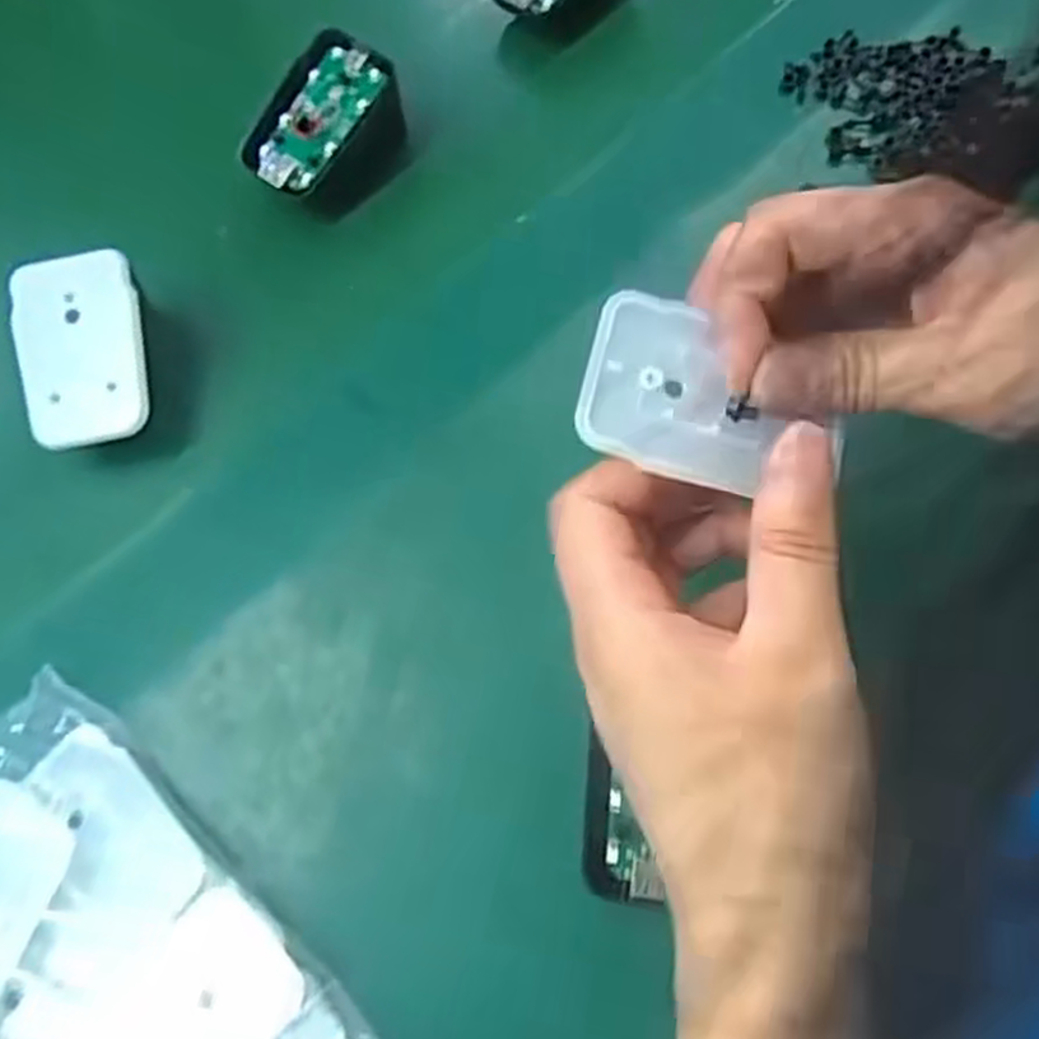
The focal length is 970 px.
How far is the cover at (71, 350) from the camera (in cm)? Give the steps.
Edge pixels: (62, 257), (95, 448)
Physical size ~ 7.1 cm
Apparent size = sqrt((95 - 62)**2 + (448 - 257)**2) = 194 px
Distance from the camera = focal length * physical size / apparent size = 970 * 7.1 / 194 = 35.5 cm
